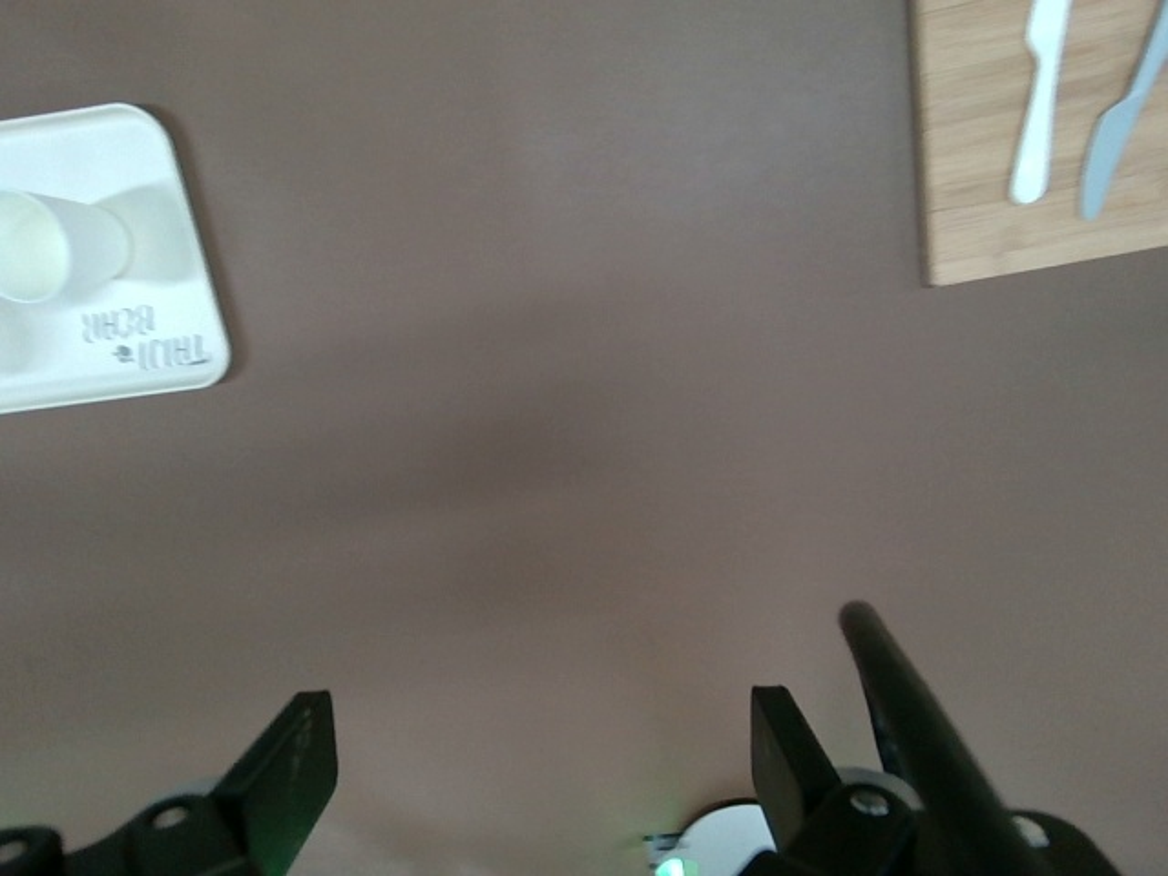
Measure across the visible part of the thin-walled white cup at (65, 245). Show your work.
True size ≈ 6.6 cm
Opposite edges: (65, 201), (65, 292)
Size in the image = 292 - 201 = 91 px
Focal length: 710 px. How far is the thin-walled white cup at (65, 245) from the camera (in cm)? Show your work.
Distance = focal length · true size / size in the image = 710 · 6.6 / 91 = 51.5 cm
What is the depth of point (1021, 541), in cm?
59.9
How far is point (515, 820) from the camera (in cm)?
72.3
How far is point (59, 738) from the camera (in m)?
0.727
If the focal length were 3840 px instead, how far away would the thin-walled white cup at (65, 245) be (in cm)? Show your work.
Distance = focal length · true size / size in the image = 3840 · 6.6 / 91 = 278.5 cm
